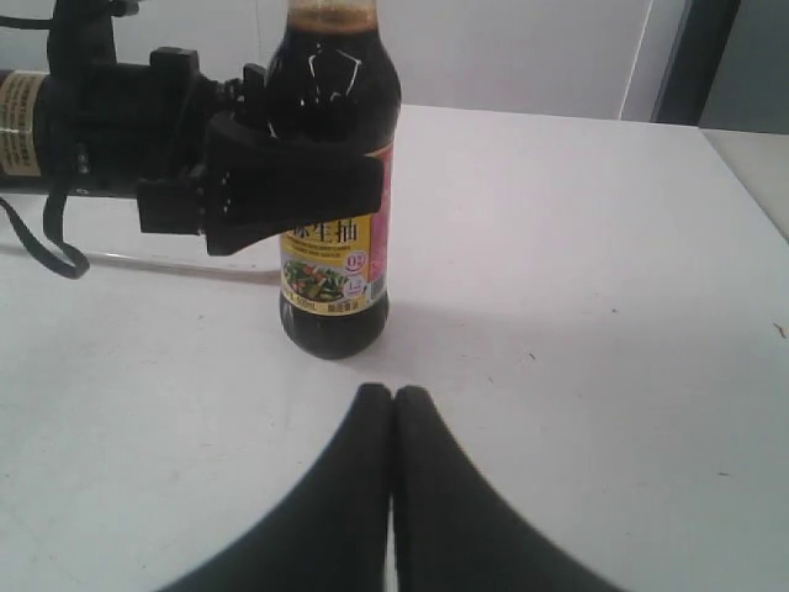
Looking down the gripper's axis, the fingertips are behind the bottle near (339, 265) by 18 centimetres.
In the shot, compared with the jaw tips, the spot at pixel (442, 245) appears higher.
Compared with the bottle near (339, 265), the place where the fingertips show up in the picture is lower.
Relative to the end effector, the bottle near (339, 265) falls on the left.
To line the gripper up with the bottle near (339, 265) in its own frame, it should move 2 centimetres left and 3 centimetres down.
